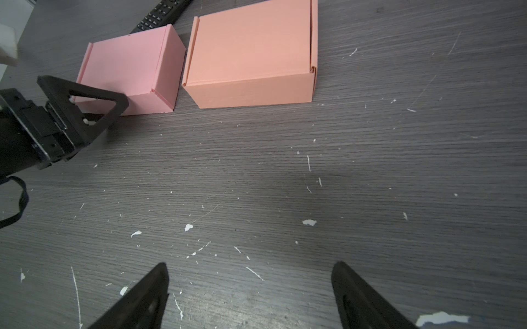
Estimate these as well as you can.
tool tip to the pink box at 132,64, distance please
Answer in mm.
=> About 295 millimeters
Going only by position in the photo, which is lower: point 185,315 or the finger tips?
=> Point 185,315
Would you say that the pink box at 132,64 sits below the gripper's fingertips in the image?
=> No
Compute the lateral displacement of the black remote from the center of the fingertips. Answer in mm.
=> Left: 135 millimeters
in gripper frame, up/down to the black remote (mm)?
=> Up: 166 millimeters
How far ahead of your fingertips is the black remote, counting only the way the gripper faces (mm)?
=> About 323 millimeters
